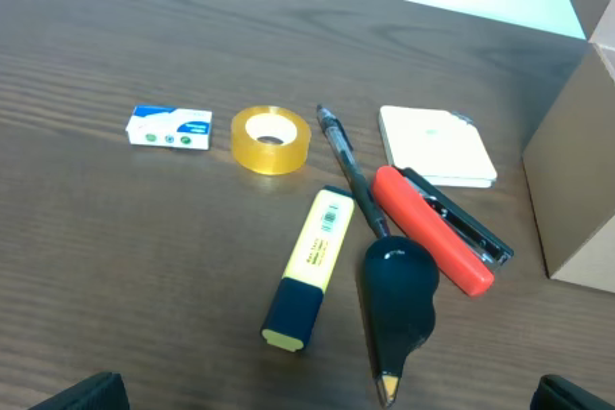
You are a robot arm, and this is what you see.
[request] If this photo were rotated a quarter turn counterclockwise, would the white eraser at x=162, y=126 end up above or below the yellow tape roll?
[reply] Below.
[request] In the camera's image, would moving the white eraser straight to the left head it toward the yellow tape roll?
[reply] No.
